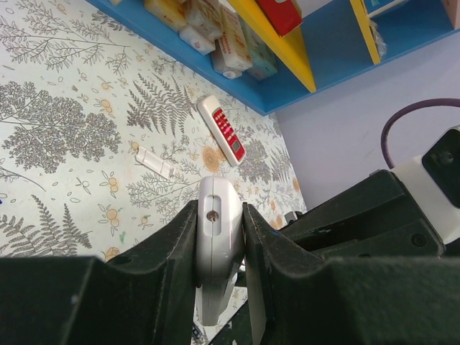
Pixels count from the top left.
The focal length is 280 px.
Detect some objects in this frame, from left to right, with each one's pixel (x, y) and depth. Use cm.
1. small white plastic object: [146, 158]; 36.0 cm
2. small white plastic object: [187, 34]; 47.2 cm
3. clear plastic package: [204, 16]; 45.1 cm
4. small white plastic object: [209, 107]; 48.8 cm
5. small white plastic object: [219, 65]; 53.8 cm
6. small white plastic object: [220, 242]; 11.1 cm
7. clear plastic package: [233, 47]; 51.8 cm
8. clear plastic package: [264, 64]; 64.3 cm
9. red box: [284, 16]; 46.3 cm
10. blue yellow shelf: [330, 47]; 62.4 cm
11. clear plastic package: [381, 45]; 51.7 cm

